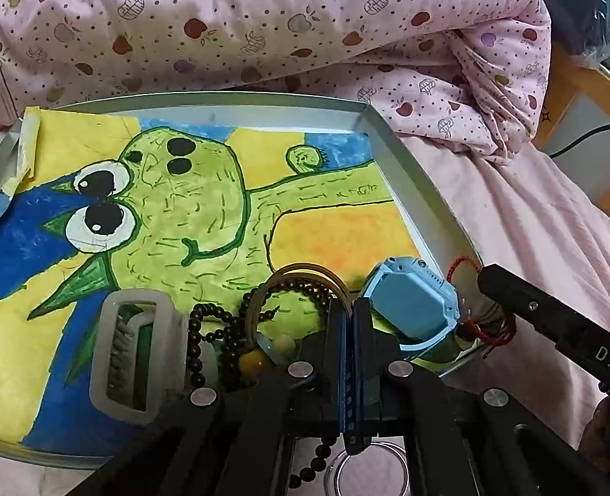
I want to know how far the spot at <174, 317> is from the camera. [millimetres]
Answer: It's 128 millimetres away.
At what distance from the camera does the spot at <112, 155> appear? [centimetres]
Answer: That's 20.8 centimetres.
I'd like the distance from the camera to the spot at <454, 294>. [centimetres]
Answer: Its depth is about 15.8 centimetres.
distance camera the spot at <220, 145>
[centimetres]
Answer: The camera is 24.2 centimetres from the spot at <220, 145>.
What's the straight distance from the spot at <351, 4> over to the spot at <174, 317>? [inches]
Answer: About 9.8 inches.
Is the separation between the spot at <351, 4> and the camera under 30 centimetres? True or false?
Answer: True.
